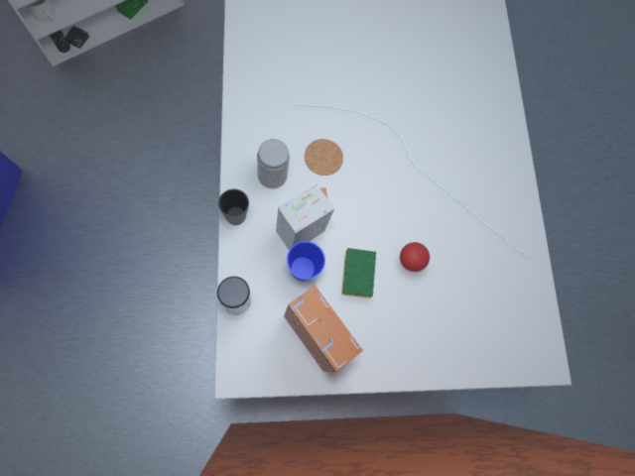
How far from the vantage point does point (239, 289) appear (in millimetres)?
940

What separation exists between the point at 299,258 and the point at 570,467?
0.658 metres

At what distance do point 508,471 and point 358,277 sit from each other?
47.7cm

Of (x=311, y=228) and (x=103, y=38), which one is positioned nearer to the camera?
(x=311, y=228)

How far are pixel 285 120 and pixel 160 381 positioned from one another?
1.081 meters

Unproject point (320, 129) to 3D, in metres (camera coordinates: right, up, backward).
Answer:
(0.009, 0.279, -1.198)

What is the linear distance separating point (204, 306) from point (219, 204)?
86.6 centimetres

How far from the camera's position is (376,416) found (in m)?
1.738

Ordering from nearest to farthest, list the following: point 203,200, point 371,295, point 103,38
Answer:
point 371,295
point 203,200
point 103,38

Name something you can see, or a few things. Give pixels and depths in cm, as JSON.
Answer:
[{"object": "jar", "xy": [273, 163], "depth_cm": 101.5}, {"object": "sponge", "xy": [358, 273], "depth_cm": 107.7}, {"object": "cup", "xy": [306, 260], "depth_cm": 109.4}, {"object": "can", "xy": [234, 295], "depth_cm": 93.6}]

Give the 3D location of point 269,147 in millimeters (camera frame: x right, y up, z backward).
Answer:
(-106, 200, -1024)

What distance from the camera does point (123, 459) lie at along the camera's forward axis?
1.613 meters

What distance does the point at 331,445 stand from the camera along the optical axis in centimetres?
111.2

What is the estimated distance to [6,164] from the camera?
173.9 centimetres

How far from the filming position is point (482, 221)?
1.172m

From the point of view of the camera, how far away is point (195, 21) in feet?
7.004

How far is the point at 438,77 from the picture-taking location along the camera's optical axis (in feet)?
4.210

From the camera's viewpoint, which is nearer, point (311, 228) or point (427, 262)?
point (311, 228)
